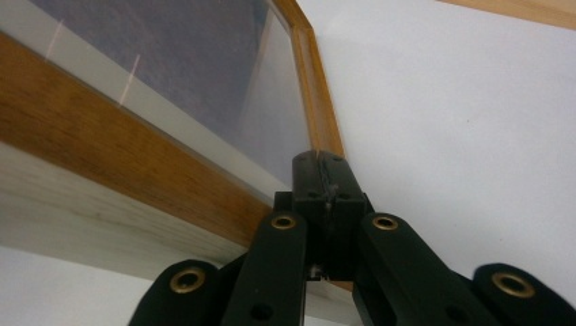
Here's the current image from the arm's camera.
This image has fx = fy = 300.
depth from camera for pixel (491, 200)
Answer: 16.5 centimetres
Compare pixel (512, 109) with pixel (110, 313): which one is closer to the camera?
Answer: pixel (110, 313)
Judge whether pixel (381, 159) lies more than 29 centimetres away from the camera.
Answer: no
